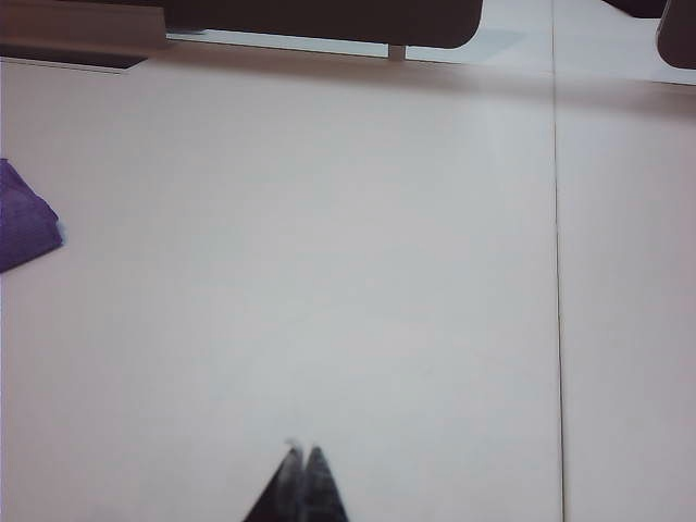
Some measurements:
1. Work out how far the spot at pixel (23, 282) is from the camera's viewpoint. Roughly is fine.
0.30 m
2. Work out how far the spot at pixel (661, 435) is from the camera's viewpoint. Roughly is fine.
0.22 m
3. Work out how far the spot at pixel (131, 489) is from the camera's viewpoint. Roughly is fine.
0.20 m
